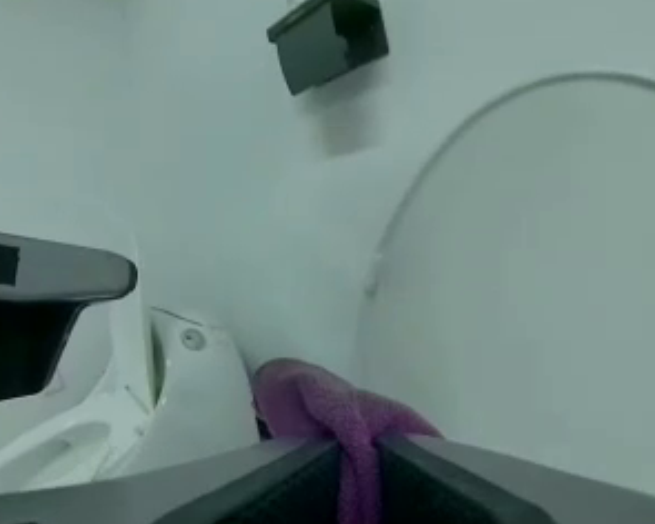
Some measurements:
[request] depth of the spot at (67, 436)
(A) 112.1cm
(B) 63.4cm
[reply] B
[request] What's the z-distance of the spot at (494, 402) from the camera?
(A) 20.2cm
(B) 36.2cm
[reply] A
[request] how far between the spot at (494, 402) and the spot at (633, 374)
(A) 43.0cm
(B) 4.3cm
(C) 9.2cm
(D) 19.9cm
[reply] C
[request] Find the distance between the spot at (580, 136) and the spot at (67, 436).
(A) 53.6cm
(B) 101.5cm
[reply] B
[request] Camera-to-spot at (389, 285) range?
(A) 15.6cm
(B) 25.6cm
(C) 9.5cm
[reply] B
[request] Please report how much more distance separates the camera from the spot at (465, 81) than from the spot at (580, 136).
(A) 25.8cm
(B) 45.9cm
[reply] A
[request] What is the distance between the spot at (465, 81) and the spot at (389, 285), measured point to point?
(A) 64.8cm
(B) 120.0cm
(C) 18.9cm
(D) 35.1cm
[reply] D
